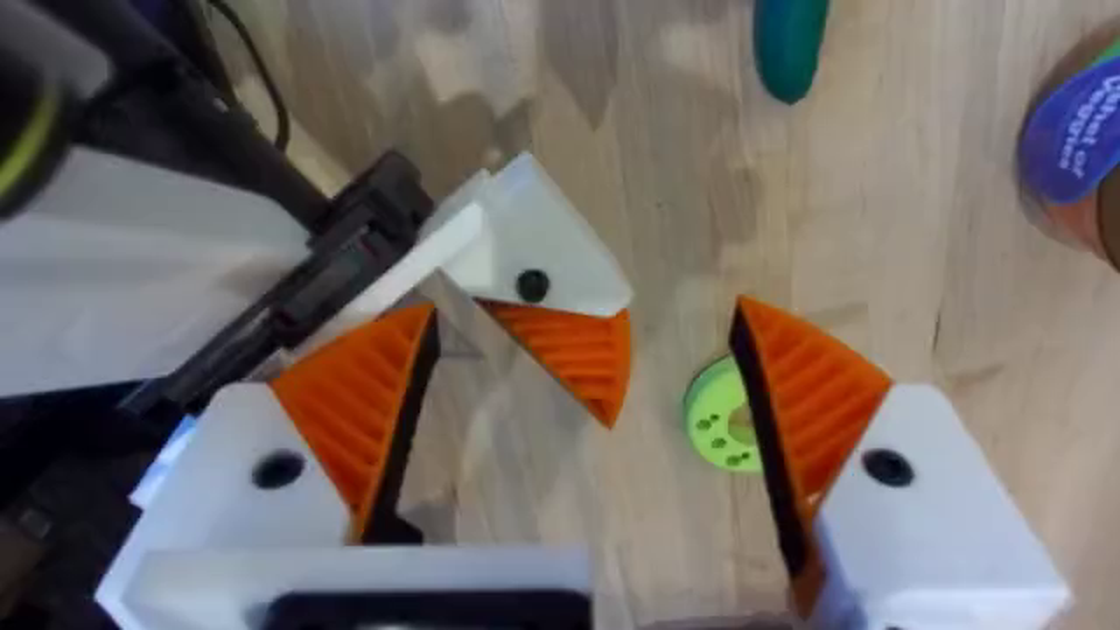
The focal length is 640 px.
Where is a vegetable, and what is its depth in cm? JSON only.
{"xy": [791, 42], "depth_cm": 29.7}
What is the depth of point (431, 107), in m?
0.34
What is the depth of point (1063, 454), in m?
0.44
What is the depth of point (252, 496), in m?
0.11
